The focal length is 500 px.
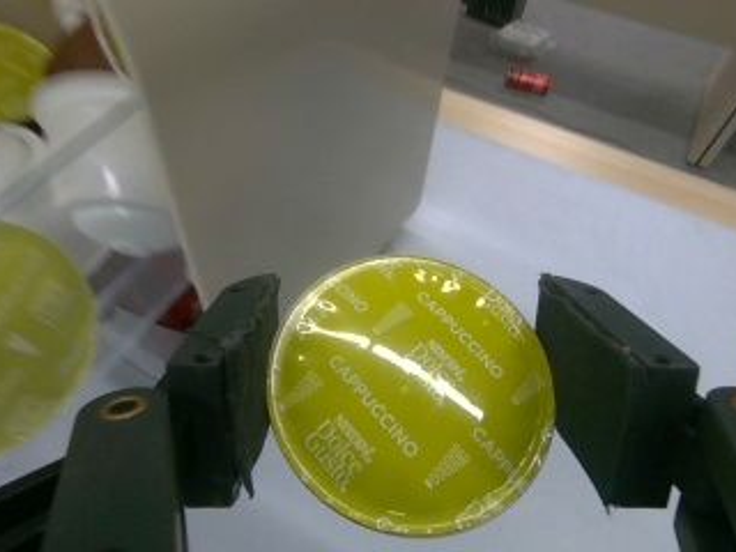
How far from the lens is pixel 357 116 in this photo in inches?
7.74

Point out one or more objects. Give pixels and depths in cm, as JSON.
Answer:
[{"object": "yellow-lidded cappuccino capsule", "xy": [410, 392], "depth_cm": 8.8}]

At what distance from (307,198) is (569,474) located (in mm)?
170

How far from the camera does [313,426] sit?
8.5 cm

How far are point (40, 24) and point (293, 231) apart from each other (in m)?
0.113

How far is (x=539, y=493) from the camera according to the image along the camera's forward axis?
221 mm

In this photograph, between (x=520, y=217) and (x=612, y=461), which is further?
(x=520, y=217)

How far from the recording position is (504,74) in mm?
1544

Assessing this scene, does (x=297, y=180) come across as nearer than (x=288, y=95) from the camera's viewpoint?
No

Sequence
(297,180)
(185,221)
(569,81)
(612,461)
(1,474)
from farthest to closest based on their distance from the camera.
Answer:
(569,81)
(1,474)
(297,180)
(185,221)
(612,461)

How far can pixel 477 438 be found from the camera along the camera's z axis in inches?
3.35

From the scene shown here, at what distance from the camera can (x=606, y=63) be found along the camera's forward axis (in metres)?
1.635

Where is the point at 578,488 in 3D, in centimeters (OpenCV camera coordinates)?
(9.4, 9.5, 22.4)

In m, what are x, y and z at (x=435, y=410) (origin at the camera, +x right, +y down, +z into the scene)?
(0.012, 0.023, 0.087)

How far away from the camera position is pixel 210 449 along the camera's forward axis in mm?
72

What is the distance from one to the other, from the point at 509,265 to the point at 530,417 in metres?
0.227

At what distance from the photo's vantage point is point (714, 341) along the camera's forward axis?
27.9 cm
